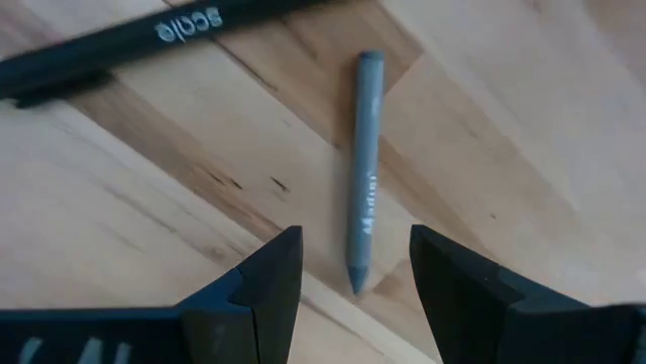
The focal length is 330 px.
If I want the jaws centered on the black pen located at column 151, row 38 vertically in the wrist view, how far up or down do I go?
up by 62 millimetres
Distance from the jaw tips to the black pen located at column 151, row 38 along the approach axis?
6 millimetres
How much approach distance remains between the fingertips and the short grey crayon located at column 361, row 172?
12 millimetres
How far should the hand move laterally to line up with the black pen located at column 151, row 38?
left by 62 millimetres
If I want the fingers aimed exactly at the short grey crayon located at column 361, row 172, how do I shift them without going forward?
right by 1 millimetre, then up by 19 millimetres
